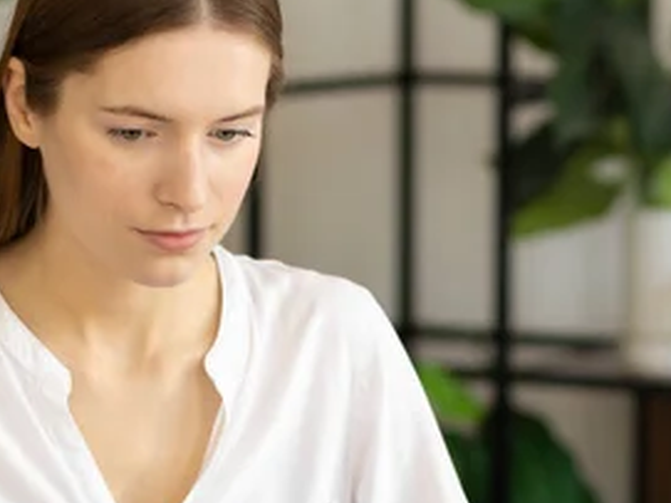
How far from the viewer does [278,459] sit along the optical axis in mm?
2625

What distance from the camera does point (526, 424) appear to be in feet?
17.9

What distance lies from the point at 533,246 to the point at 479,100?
0.25m

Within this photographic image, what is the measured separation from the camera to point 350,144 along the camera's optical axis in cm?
611

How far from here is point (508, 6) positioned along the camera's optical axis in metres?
5.12

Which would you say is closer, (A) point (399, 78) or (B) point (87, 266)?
(B) point (87, 266)

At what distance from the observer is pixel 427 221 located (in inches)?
237

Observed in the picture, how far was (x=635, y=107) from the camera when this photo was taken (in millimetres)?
5065

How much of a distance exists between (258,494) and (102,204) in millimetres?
304

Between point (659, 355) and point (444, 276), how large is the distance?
845mm

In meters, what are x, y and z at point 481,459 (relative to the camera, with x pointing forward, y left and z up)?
(5.39, -0.21, -0.30)

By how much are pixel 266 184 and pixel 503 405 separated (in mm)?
973

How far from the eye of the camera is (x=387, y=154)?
6072mm

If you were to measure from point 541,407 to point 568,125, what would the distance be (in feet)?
3.14

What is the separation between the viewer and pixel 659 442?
552 cm

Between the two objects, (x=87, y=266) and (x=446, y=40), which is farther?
(x=446, y=40)

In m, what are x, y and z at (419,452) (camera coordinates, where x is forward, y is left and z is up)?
(2.67, -0.06, -0.14)

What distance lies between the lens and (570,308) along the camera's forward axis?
19.2 feet

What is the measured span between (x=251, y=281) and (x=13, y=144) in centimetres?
23

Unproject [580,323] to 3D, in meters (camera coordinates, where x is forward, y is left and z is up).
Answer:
(5.85, -0.38, -0.11)

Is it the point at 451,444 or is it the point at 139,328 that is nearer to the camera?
the point at 139,328
